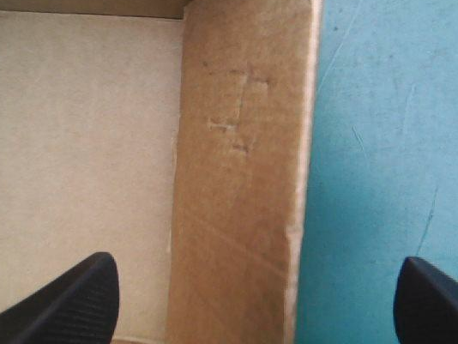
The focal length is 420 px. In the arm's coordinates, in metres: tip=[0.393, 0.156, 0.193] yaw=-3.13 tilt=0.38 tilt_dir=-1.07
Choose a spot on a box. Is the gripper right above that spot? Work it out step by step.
Box: at (91, 169)
Where the gripper would land: (290, 228)
Gap right in the picture ~ -0.109 m
Gap up in the picture ~ 0.029 m
Picture right, in the arm's axes = (cos(yaw), sin(yaw)) = (cos(-3.13), sin(-3.13)) = (-1.000, -0.012)
Picture up, in the arm's axes = (-sin(yaw), cos(yaw)) = (0.012, -1.000)
Move = gap right * picture right + gap up * picture up = -0.109 * (-1.000, -0.012) + 0.029 * (0.012, -1.000) = (0.109, -0.028) m
Goal = tip + move = (0.393, 0.156) + (0.109, -0.028) = (0.502, 0.128) m
Length of the move = sqrt(0.109**2 + (-0.028)**2) = 0.113 m
Lined up (within 0.02 m)? 0.113 >= 0.02, so no
